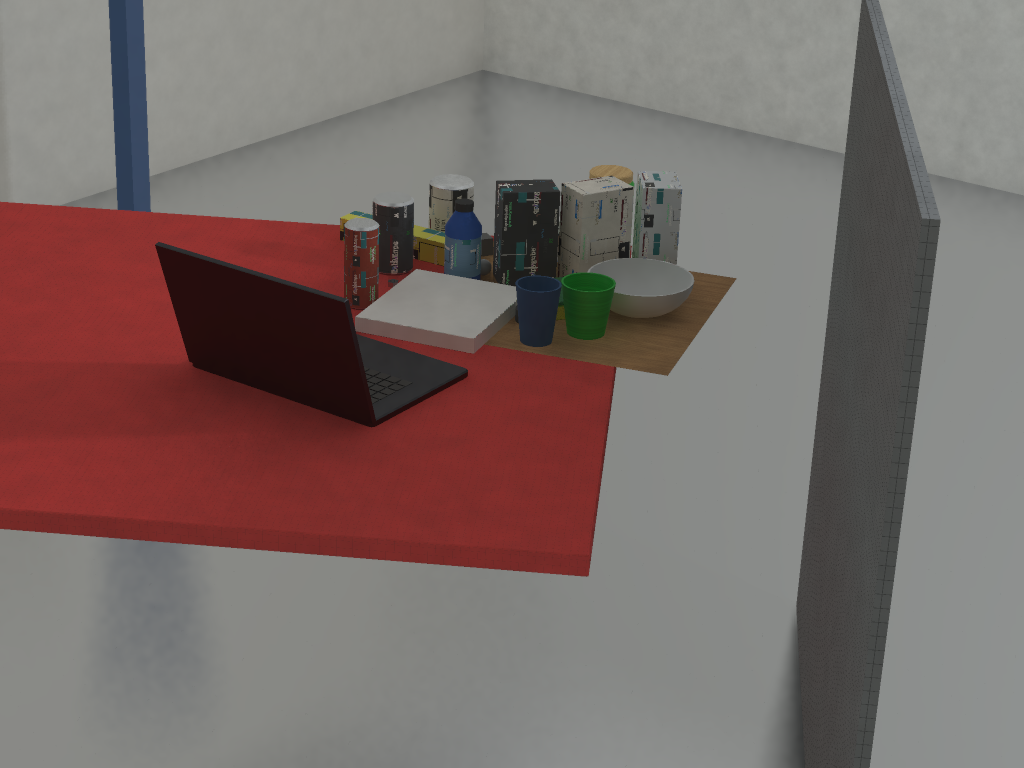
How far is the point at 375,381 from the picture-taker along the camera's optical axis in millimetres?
2848

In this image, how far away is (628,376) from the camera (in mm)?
4616

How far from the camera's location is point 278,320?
8.906 ft

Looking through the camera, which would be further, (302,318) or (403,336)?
(403,336)

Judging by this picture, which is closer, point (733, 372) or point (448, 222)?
point (448, 222)

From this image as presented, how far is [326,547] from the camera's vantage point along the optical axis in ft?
8.093

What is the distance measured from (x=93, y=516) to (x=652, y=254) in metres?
1.114

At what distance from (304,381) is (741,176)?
3.419 metres

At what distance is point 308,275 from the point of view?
325.0cm

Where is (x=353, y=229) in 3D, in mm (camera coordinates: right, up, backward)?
(-239, 233, -3070)

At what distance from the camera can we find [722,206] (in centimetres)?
573.3

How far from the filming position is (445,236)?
321.7 cm

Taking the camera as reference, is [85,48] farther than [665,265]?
Yes

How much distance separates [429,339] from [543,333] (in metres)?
0.169

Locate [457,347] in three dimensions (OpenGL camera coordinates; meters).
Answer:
(-0.080, 0.054, -2.988)

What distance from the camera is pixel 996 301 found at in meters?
5.134

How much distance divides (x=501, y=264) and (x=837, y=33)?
319.2 centimetres
